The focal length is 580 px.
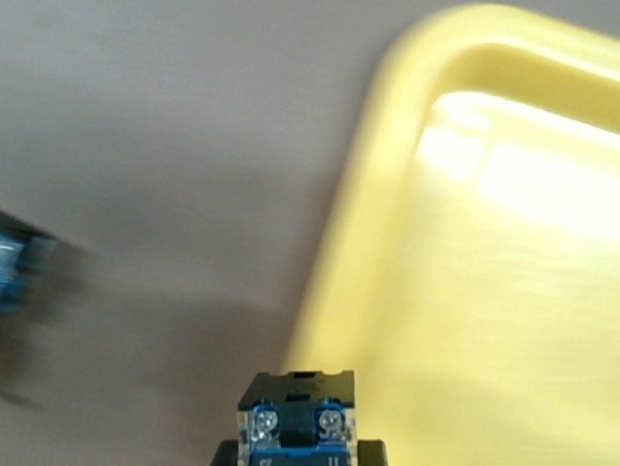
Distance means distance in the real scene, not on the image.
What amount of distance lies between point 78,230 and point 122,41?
3.13 inches

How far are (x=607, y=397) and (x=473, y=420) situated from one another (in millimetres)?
57

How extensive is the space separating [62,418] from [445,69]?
0.216 meters

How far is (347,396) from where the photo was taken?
5.41 inches

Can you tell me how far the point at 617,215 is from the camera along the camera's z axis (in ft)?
0.743

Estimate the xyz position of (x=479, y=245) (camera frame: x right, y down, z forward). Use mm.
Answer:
(69, 5, 233)

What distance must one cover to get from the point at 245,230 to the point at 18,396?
0.417 feet

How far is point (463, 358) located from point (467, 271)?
0.037m

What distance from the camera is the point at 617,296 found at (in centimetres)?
22.9

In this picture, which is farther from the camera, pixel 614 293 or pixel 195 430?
pixel 195 430

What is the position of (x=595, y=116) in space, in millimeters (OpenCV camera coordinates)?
(109, -44, 218)

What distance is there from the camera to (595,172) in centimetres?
22.6

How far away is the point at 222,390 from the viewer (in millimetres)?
249

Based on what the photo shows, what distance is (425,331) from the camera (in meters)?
0.238

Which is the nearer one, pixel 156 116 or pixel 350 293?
pixel 350 293

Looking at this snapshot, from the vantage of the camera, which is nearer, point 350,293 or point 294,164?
point 350,293

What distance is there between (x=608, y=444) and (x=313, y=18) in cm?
21.4

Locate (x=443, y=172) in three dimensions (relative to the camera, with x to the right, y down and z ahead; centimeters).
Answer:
(5.3, -2.4, 23.1)

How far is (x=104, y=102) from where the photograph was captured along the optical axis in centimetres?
24.3

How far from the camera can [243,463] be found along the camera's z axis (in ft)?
0.426

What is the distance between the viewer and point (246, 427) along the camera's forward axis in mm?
134
